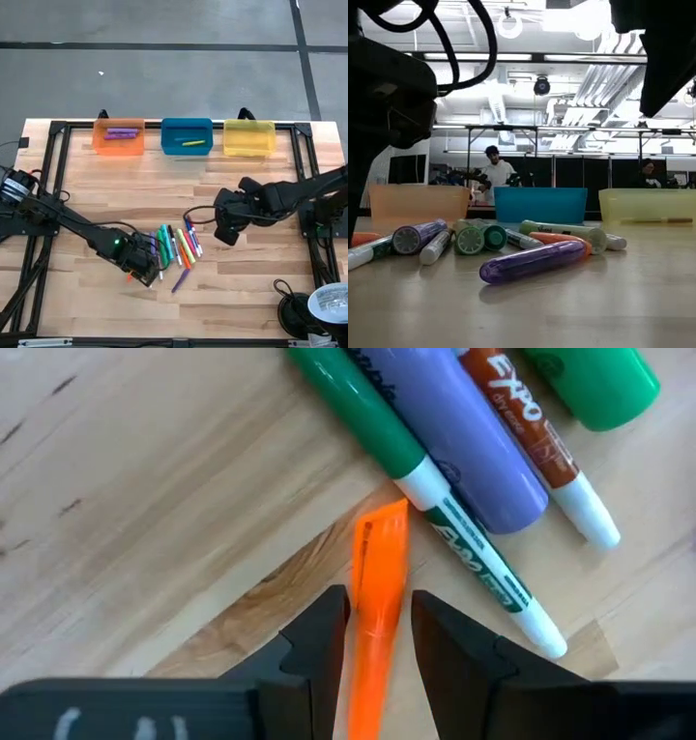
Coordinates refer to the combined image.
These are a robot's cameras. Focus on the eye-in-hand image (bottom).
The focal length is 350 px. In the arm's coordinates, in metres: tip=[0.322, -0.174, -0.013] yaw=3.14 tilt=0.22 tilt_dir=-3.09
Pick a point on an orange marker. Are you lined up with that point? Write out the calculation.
Orange marker: at (379, 544)
Spot straight below the gripper: (383, 609)
Offset right in the image ≈ -0.007 m
Offset up in the image ≈ 0.028 m
Image right, in the arm's axes = (cos(yaw), sin(yaw)) = (cos(3.14), sin(3.14)) = (-1.000, 0.002)
Image up, in the arm's axes = (-sin(yaw), cos(yaw)) = (-0.002, -1.000)
Move = offset right × image right + offset up × image up = -0.007 × (-1.000, 0.002) + 0.028 × (-0.002, -1.000) = (0.007, -0.028) m
Target = tip + move = (0.322, -0.174) + (0.007, -0.028) = (0.329, -0.202) m
Distance to move = √(0.007² + (-0.028)²) = 0.029 m
Lined up (within 0.02 m)? 0.029 ≥ 0.02, so no
